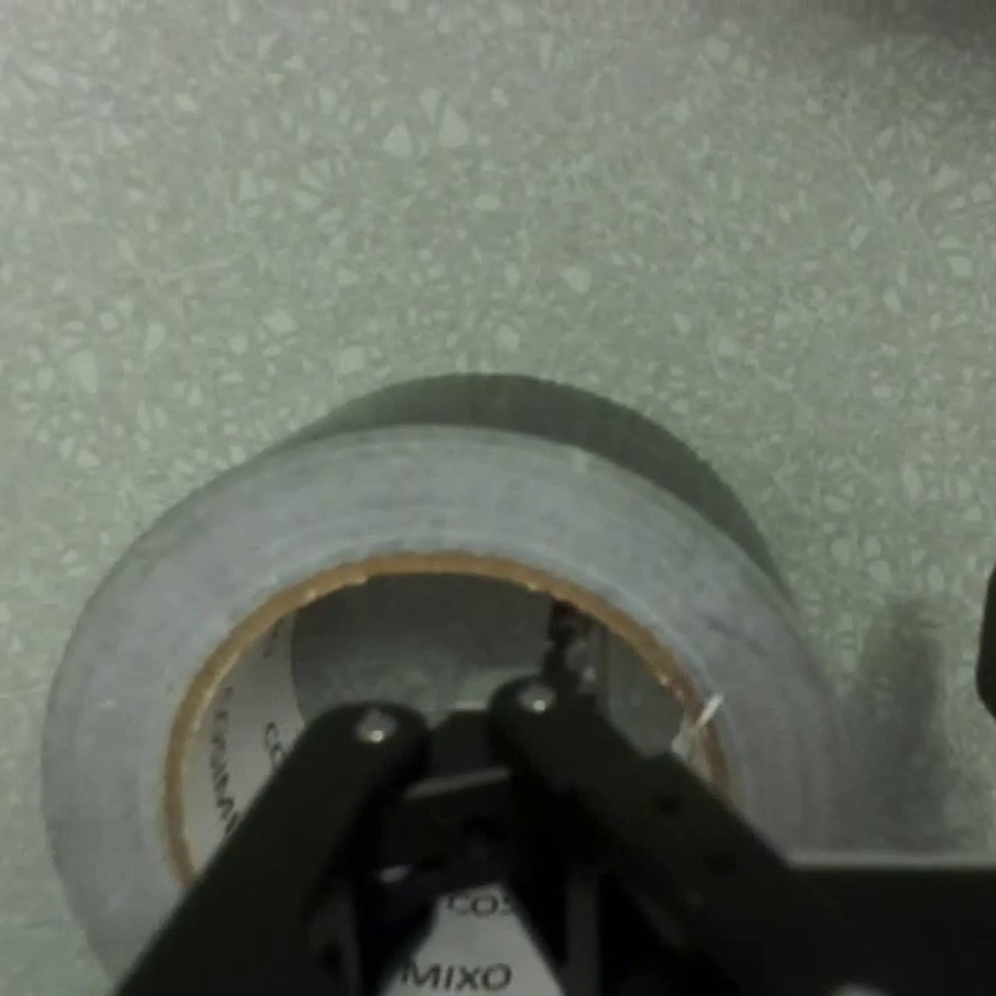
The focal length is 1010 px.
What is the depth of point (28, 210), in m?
0.177
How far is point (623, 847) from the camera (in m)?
0.090
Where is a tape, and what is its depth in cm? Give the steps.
Position in the image: (354, 576)
Endpoints: (46, 718), (781, 584)
Size in the image = √((781 - 46)² + (718 - 584)²) = 747 px
True size ≈ 10.6 cm
Depth = focal length · true size / size in the image = 1010 · 10.6 / 747 = 14.3 cm
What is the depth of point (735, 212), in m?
0.175
